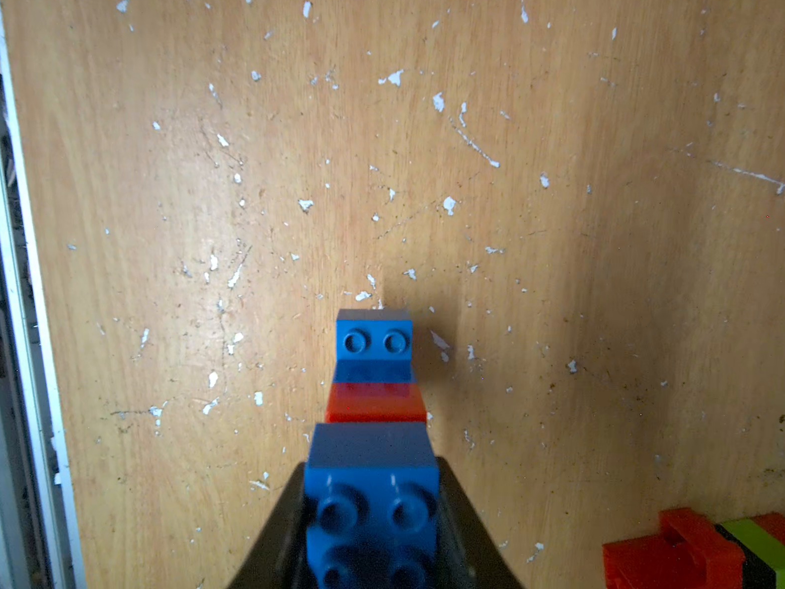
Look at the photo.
How far laterally do the gripper fingers have to travel to be aligned with the top blue brick at (375,333)? Give it in metres.
right by 0.005m
How far off is the top blue brick at (375,333) from whoever took this picture? Give it in metres.
roughly 0.135m
